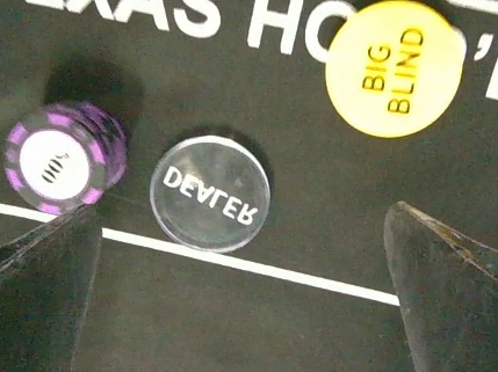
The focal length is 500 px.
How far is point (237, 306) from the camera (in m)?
0.23
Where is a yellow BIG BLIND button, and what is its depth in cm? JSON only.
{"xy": [396, 48], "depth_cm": 18.6}
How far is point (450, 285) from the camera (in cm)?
9.8
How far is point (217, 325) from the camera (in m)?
0.23
